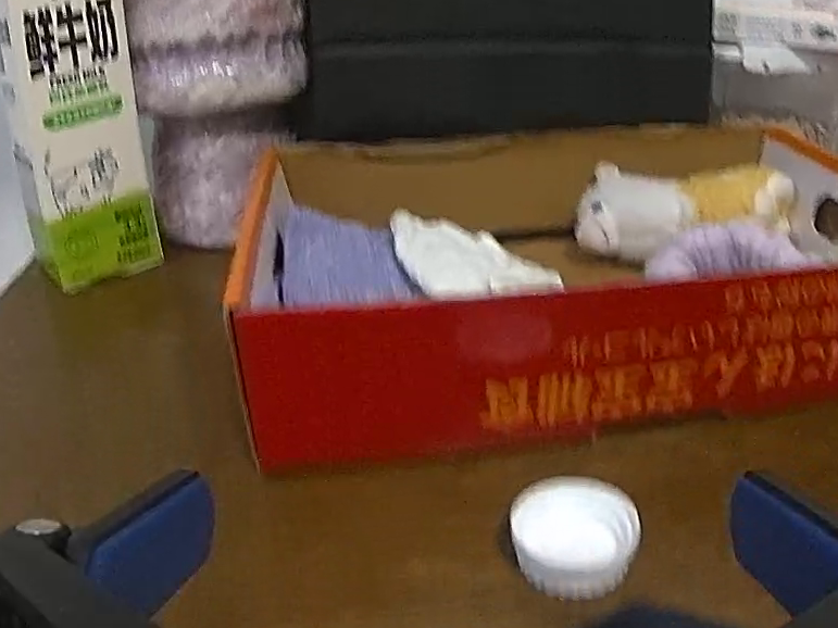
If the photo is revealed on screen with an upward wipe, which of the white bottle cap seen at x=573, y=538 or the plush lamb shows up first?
The white bottle cap.

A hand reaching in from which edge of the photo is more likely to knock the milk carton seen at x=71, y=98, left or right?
Left.

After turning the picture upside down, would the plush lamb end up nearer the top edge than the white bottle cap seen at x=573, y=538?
No.

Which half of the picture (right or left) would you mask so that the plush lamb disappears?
Right.

